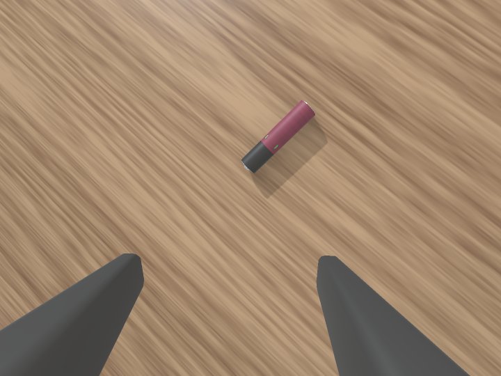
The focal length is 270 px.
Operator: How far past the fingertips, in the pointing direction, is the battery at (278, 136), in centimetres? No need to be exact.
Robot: 5 cm
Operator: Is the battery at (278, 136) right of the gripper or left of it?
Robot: right
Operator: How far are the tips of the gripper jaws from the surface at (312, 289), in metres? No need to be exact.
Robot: 0.07 m
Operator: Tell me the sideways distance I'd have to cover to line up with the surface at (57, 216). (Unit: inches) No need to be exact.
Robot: left by 5 in
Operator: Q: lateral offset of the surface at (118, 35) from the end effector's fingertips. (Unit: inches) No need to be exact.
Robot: left by 3 in
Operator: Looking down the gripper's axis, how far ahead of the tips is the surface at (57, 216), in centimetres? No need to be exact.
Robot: 8 cm
